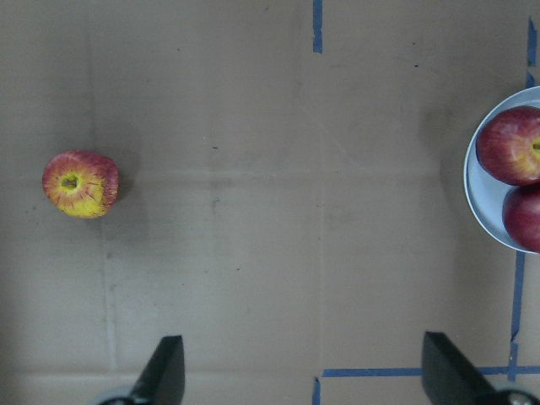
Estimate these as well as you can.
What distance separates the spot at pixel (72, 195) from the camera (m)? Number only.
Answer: 0.375
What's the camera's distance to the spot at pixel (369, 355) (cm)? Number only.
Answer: 46.4
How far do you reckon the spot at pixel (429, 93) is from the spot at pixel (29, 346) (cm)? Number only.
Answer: 54.2
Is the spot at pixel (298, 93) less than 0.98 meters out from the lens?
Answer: Yep.
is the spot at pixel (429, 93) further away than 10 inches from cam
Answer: Yep.
